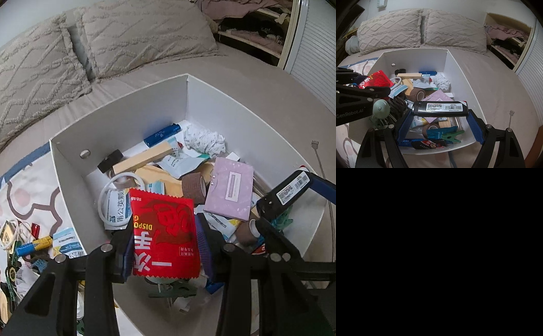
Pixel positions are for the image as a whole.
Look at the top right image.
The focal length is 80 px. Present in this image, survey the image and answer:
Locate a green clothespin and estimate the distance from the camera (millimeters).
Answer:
[452,136], 142 millimeters

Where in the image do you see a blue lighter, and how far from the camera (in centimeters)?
[427, 73], 33.4 centimeters

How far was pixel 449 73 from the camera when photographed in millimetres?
282

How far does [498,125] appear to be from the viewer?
8.99 inches

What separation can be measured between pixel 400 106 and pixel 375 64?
161 mm

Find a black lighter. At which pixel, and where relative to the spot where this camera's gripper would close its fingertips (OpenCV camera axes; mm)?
[440,109], offset (0, -10, -24)

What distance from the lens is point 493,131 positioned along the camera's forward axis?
60 millimetres

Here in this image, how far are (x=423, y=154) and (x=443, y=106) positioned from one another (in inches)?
2.84

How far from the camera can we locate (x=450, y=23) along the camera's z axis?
20.42 inches

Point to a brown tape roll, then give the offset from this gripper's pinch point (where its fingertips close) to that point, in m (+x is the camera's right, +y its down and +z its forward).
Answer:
(417,95), offset (-0.063, -0.020, 0.078)

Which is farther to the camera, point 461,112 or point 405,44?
point 405,44

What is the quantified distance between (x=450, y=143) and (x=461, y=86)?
14.9 cm

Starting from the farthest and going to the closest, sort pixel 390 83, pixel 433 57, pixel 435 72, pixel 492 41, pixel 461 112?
pixel 492 41
pixel 435 72
pixel 433 57
pixel 390 83
pixel 461 112

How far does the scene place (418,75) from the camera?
0.27 metres

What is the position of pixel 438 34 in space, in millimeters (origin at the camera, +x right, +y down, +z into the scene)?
(-15, -453, 549)

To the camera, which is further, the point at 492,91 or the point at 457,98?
the point at 492,91

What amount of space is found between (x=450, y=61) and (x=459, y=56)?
32.3 cm

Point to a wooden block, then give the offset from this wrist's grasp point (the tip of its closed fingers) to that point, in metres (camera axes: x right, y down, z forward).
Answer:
[409,75], offset (-0.109, -0.084, 0.136)

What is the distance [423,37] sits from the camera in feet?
1.98

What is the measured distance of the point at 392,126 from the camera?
68 millimetres

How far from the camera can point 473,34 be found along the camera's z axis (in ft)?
1.99

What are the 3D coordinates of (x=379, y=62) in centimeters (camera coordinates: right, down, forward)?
(-21.3, -9.5, 21.1)

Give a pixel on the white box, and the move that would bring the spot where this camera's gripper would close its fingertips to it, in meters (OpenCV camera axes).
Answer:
[418, 58], offset (-0.085, -0.157, 0.162)
